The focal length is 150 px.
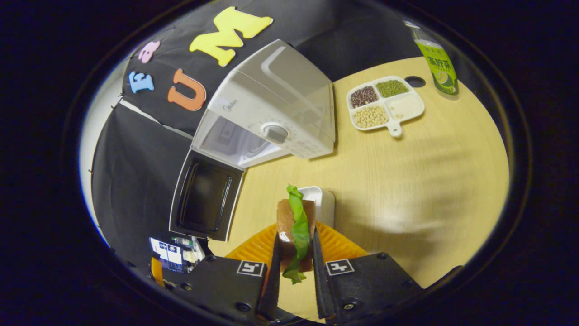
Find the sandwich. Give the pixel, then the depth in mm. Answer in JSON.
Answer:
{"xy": [296, 227], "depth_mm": 112}

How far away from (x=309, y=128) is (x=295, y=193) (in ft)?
0.46

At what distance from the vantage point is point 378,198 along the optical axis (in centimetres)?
19.8

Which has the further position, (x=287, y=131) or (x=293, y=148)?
(x=293, y=148)

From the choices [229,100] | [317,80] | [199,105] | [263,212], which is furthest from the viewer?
[199,105]

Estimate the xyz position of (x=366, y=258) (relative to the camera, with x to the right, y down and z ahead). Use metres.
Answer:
(0.047, 0.064, 0.063)

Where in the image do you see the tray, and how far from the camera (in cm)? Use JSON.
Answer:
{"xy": [322, 202], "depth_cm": 20.6}

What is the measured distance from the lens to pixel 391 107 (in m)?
0.22

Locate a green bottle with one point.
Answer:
(438, 61)

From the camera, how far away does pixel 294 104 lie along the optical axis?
203mm

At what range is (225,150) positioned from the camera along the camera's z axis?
49.0 centimetres

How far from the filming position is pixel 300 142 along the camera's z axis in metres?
0.25

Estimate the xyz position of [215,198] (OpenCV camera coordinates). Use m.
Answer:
(-0.278, 0.132, 0.470)

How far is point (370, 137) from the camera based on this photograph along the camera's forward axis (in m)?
0.24

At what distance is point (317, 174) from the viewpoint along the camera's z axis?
0.30 meters

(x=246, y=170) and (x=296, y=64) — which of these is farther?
(x=246, y=170)

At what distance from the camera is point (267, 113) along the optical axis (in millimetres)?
185

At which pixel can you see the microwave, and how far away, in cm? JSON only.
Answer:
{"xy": [271, 113], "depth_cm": 18.6}

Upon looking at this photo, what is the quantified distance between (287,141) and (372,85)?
0.853 feet

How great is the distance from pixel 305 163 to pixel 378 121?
0.651 ft
